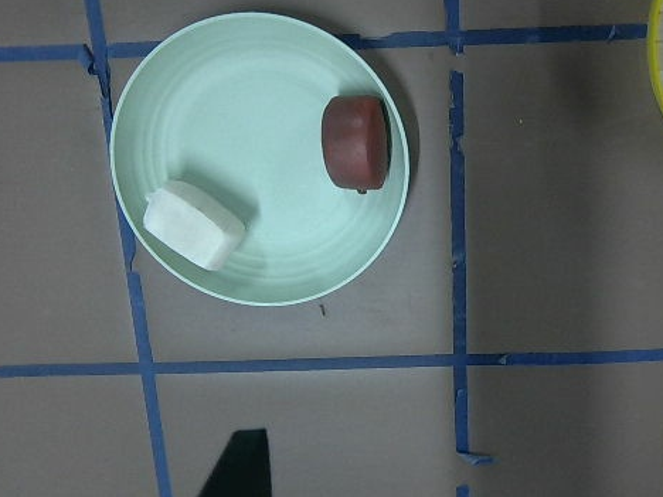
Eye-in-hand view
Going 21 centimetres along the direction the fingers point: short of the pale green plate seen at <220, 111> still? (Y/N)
Y.
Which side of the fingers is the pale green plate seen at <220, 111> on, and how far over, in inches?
5.8 inches left.
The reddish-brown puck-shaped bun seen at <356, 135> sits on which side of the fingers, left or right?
Left.
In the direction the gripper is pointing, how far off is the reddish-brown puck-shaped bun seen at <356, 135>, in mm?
257 millimetres.
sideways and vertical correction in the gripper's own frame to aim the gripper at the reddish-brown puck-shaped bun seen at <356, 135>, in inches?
2.0 inches left, 2.9 inches up.
